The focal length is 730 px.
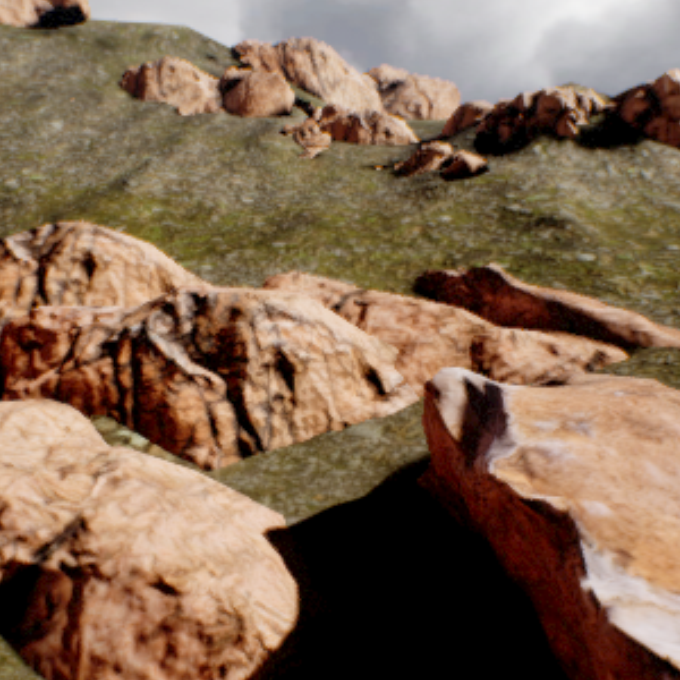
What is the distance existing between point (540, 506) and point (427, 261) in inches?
1641

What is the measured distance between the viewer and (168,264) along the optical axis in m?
45.2

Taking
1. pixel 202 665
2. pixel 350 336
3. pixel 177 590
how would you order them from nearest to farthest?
pixel 202 665
pixel 177 590
pixel 350 336

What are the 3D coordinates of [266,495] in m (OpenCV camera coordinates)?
(-2.92, 6.13, 27.81)

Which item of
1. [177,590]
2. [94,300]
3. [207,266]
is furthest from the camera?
[207,266]

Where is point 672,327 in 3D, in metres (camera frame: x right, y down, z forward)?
(17.78, -0.50, 40.17)

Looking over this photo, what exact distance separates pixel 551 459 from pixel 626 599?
683 cm

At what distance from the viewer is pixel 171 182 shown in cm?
7497

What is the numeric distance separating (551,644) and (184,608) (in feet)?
31.7

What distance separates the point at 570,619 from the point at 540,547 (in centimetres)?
168

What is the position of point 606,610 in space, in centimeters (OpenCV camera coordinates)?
(398, 409, 1077)

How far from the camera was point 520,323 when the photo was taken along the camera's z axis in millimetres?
41580

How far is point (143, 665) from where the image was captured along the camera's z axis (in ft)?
61.0

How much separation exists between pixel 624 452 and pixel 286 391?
17115mm

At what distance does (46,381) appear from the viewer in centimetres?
3273

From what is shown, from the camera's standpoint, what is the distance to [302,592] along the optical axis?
69.5 ft

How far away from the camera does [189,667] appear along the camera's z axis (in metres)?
18.3

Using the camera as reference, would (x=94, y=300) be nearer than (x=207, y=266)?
Yes

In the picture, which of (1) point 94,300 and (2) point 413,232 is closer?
(1) point 94,300

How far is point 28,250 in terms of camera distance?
44533mm

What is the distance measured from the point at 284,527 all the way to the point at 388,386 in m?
12.0

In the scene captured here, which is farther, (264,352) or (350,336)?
(350,336)

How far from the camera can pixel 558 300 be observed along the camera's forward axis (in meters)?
40.8
